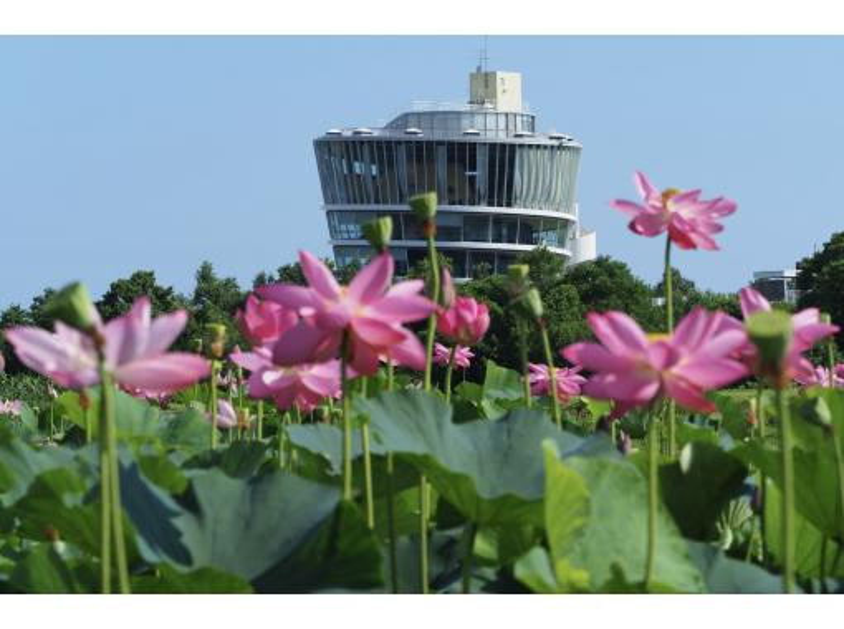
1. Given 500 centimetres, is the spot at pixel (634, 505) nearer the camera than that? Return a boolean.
true
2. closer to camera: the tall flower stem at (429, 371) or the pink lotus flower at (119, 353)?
It's the pink lotus flower.
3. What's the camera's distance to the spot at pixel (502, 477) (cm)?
Roughly 326.4 centimetres.
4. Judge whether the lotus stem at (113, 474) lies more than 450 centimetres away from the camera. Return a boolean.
false
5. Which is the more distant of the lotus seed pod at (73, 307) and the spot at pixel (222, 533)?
It would be the spot at pixel (222, 533).
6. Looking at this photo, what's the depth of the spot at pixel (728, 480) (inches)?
Approximately 127.7 inches.
